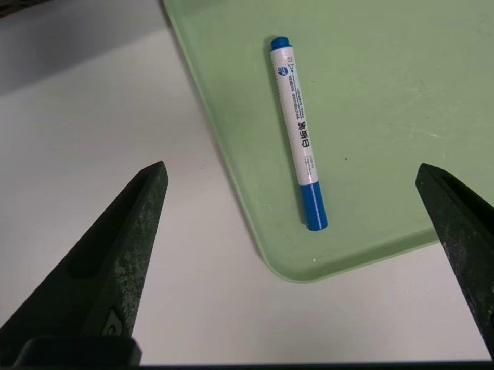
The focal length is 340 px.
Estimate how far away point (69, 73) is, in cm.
25.5
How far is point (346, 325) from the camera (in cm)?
29.7
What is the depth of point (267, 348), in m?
0.30
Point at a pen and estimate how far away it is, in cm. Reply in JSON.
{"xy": [299, 131], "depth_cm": 24.4}
